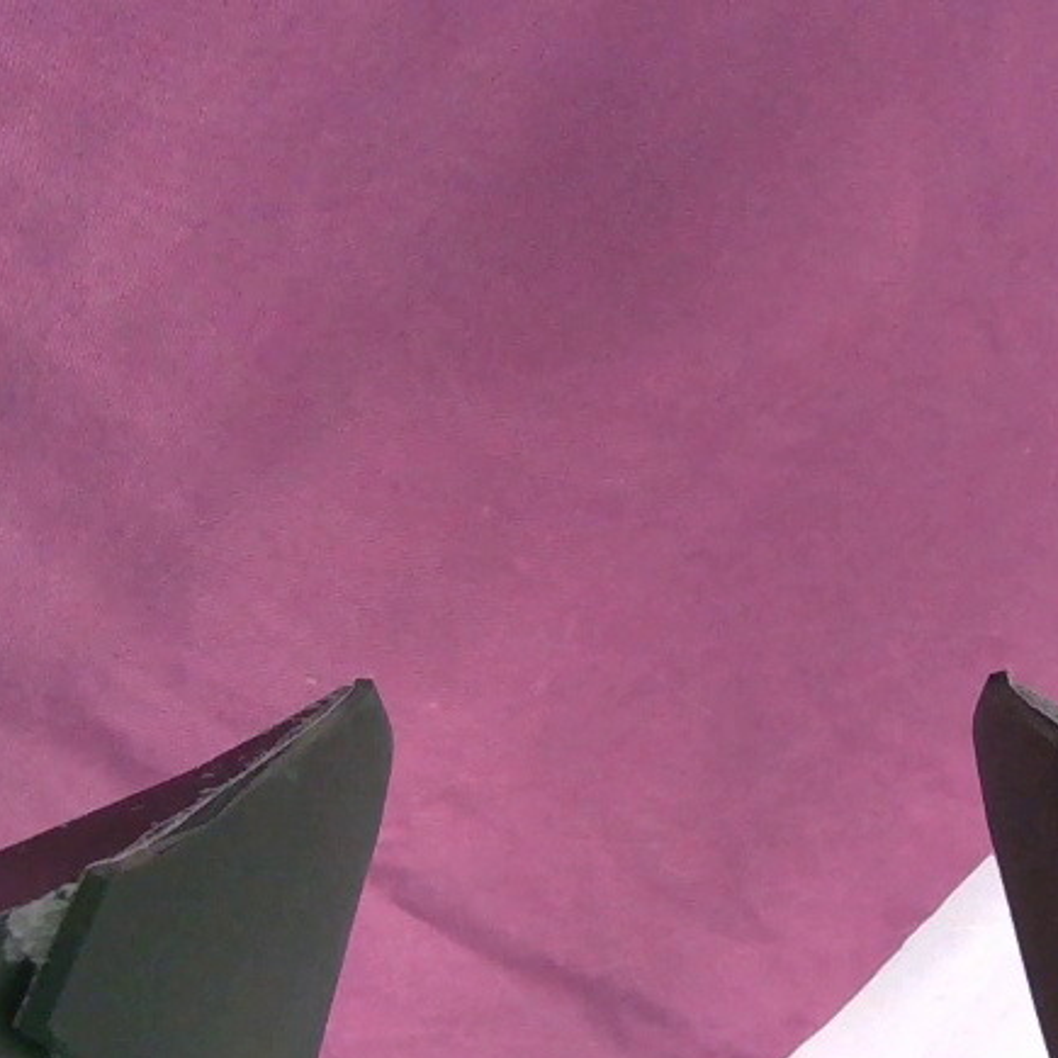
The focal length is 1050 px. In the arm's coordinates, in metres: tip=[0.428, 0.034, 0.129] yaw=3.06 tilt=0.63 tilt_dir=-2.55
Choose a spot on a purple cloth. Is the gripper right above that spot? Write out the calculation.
Purple cloth: at (577, 363)
Spot straight below the gripper: (430, 445)
Offset right in the image ~ 0.036 m
Offset up in the image ~ 0.014 m
Image right, in the arm's axes = (cos(yaw), sin(yaw)) = (cos(3.06), sin(3.06)) = (-0.997, 0.082)
Image up, in the arm's axes = (-sin(yaw), cos(yaw)) = (-0.082, -0.997)
Move = offset right * image right + offset up * image up = 0.036 * (-0.997, 0.082) + 0.014 * (-0.082, -0.997) = (-0.037, -0.011) m
New position = tip + move = (0.428, 0.034) + (-0.037, -0.011) = (0.391, 0.023) m
Distance to move = sqrt((-0.037)**2 + (-0.011)**2) = 0.039 m
Lined up (within 0.02 m)? 0.039 >= 0.02, so no
